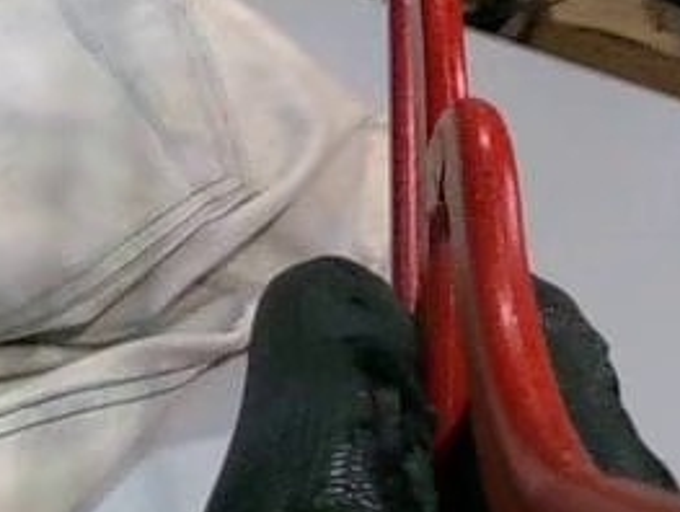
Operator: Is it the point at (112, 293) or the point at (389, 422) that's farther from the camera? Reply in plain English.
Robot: Comparing the point at (389, 422) and the point at (112, 293), the more distant object is the point at (112, 293).
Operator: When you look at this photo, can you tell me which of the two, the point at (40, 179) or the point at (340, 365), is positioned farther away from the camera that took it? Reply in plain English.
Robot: Ranking the point at (40, 179) and the point at (340, 365) by depth, the farther comes out as the point at (40, 179).
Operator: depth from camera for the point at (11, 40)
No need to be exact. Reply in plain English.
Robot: The camera sees the point at (11, 40) at a depth of 0.32 m.
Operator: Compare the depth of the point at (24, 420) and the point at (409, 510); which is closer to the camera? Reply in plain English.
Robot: Comparing how far the point at (24, 420) and the point at (409, 510) are from the camera, the nearer is the point at (409, 510).
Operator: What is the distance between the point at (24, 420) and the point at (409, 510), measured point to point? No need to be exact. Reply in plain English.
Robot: The point at (409, 510) lies at a distance from the point at (24, 420) of about 0.23 m.
